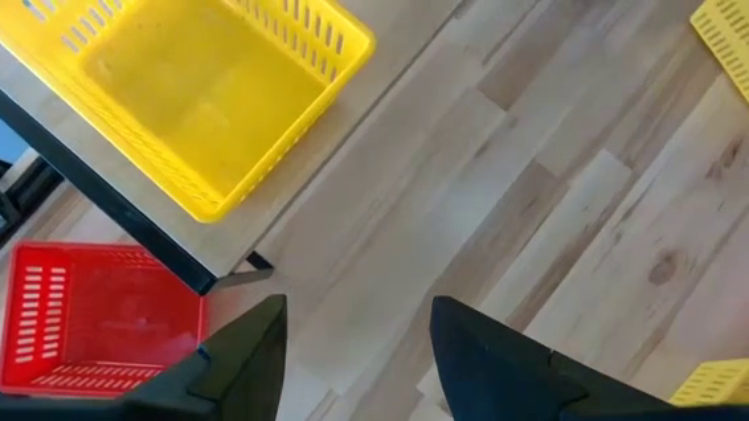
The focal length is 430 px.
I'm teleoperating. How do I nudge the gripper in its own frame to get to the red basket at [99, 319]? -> 21.3 cm left, 13.8 cm down, 23.4 cm forward.
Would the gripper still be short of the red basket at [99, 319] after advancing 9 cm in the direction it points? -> Yes.
